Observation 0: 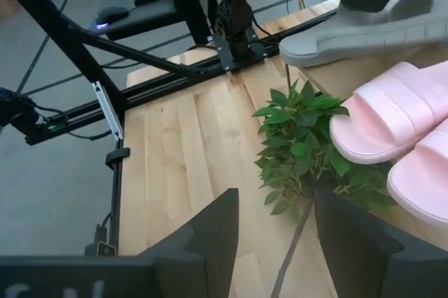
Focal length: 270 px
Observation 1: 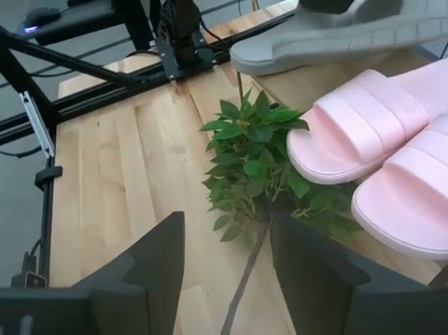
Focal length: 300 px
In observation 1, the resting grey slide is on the right.
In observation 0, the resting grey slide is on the right.
